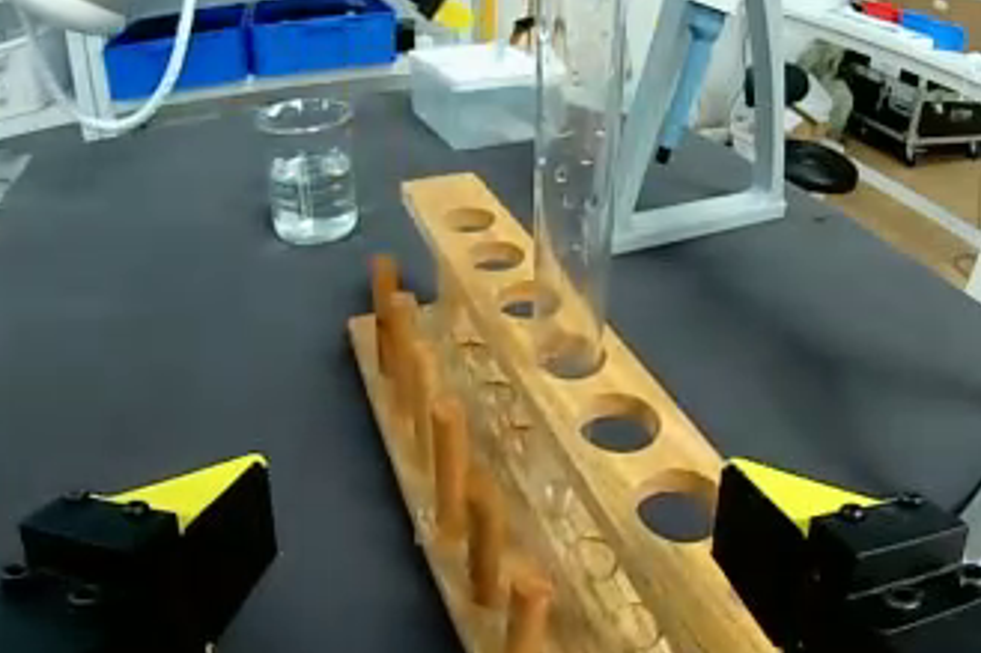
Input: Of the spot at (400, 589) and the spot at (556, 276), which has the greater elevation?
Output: the spot at (556, 276)
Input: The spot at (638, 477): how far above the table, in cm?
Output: 8.6 centimetres
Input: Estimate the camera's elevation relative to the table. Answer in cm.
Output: 20.4 centimetres
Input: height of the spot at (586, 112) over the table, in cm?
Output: 16.2 centimetres
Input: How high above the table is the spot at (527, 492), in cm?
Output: 2.2 centimetres
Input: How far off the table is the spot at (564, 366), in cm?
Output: 8.7 centimetres
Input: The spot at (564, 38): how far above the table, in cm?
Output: 17.8 centimetres
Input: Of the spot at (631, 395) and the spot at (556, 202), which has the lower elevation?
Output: the spot at (631, 395)
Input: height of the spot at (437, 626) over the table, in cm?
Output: 0.0 centimetres
